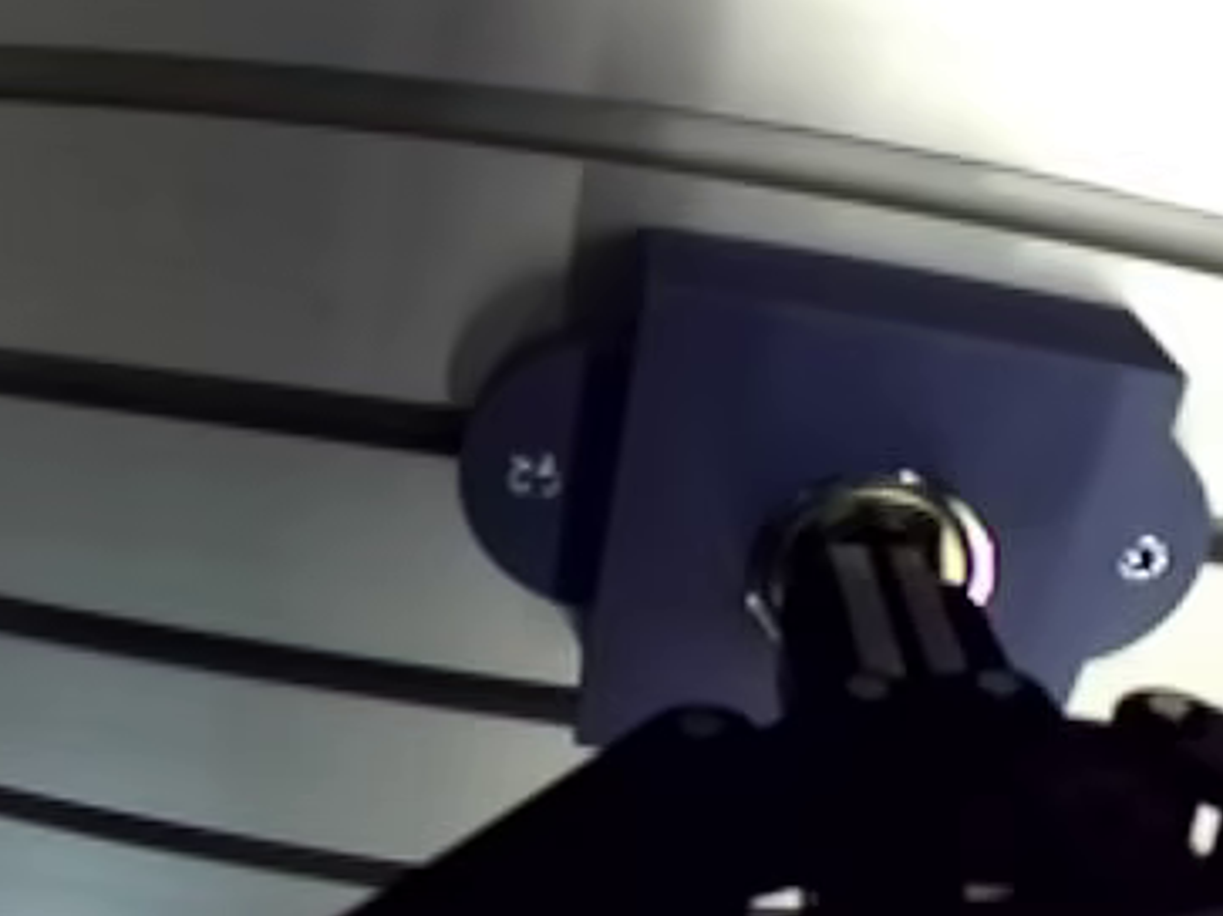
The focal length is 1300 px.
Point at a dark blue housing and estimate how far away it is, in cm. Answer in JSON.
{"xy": [692, 449], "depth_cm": 17.5}
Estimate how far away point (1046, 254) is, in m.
0.181
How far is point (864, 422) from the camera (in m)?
0.172
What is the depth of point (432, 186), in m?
0.178
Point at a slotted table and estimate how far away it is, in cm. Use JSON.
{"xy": [62, 230], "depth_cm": 18.1}
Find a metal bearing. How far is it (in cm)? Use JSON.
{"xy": [968, 540], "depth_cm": 17.7}
